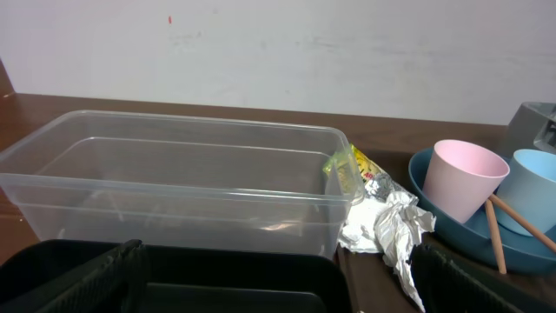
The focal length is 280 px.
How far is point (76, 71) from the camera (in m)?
0.57
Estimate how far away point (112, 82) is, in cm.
58.5
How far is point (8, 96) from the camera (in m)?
0.59
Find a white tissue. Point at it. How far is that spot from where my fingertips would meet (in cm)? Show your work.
Where the fingertips would meet: at (277, 257), depth ≈ 9.5 cm
White tissue: at (385, 227), depth ≈ 28.0 cm
Forward = object depth - fingertip depth = 28.0 - 9.5 = 18.5 cm
Right of the fingertips ≈ 10.5 cm
Down from the fingertips ≈ 3.6 cm
Straight-line distance = sqrt(forward^2 + right^2 + down^2) = sqrt(18.5^2 + 10.5^2 + 3.6^2) = 21.6 cm
